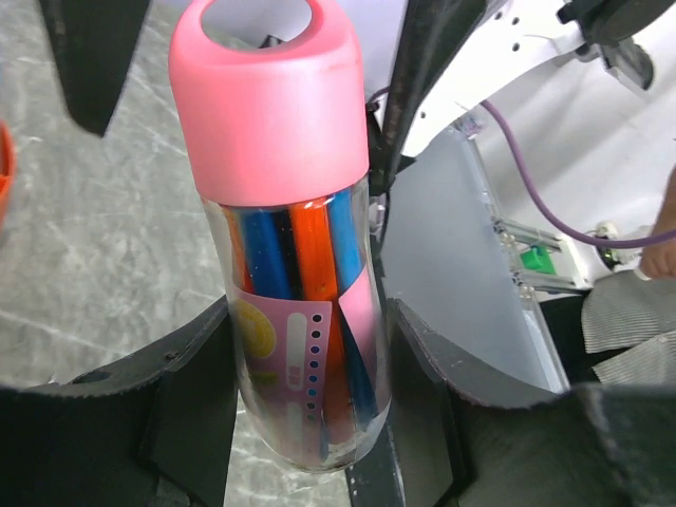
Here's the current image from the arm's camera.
From the rounded pink cap @ (269, 106), how far is the pink paper label @ (307, 349)? (Unit: m)
0.060 metres

Tell me the distance between the camera and the rounded pink cap @ (269, 106). (Unit: m)
0.077 metres

How far from the surface at (577, 286) is the surface at (169, 31)? (Unit: m)
0.923 metres

How far into the scene is the pink paper label @ (307, 349), counting from the camera? (Unit: m)
0.107 metres

In this image, is the surface at (343, 477) over 0.2 metres away from the camera? Write 1 for yes and 0 for no.
1

What is the Euclidean distance between the surface at (617, 111) and the surface at (343, 477)? (Unit: m)
1.147 metres

